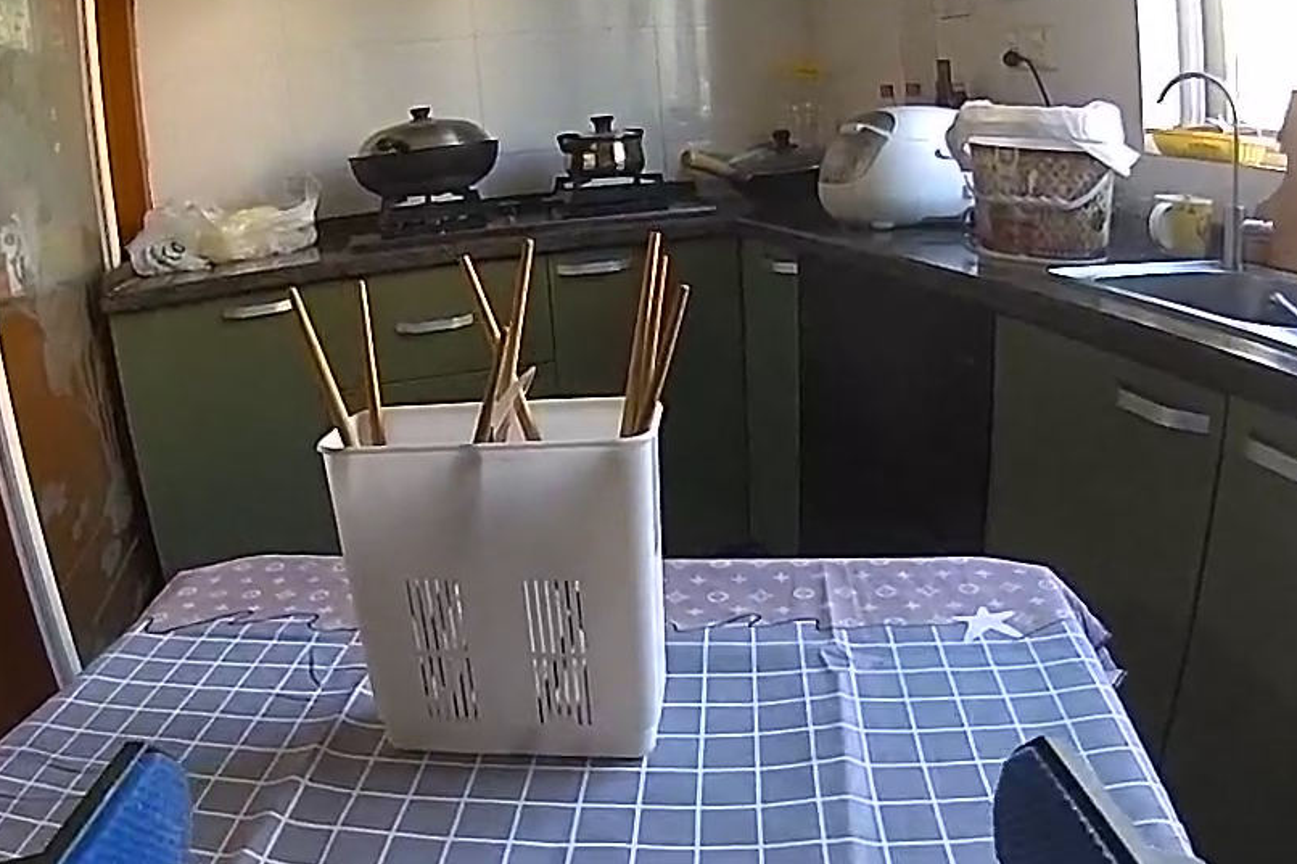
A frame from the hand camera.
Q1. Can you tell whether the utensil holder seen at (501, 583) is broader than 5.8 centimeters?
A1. Yes

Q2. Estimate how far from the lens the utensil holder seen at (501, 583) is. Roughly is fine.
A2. Depth: 42 centimeters.

